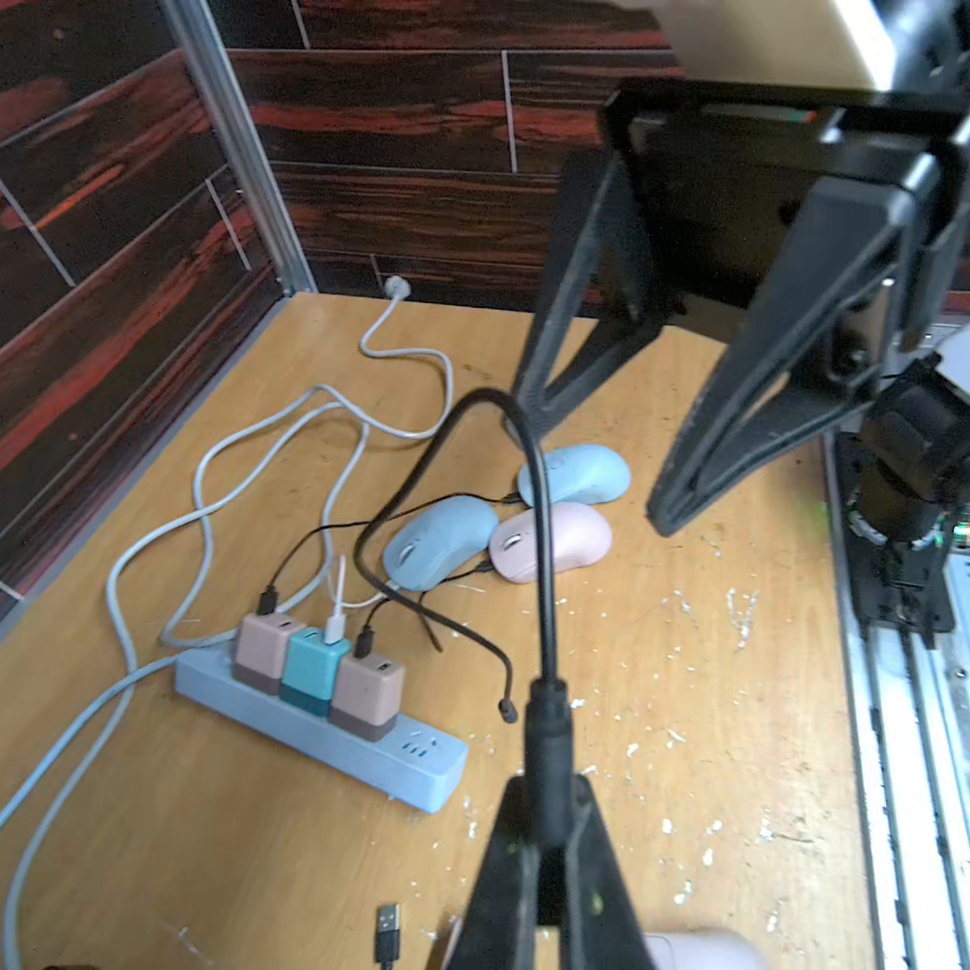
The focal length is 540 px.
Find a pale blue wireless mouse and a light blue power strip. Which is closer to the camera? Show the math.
Pale blue wireless mouse: at (444, 537), depth ≈ 46.4 cm
Light blue power strip: at (412, 762), depth ≈ 35.0 cm
Comparison: 35.0 < 46.4
Answer: light blue power strip
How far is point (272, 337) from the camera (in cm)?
71.2
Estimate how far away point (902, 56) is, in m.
0.13
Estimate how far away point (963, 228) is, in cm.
13.1
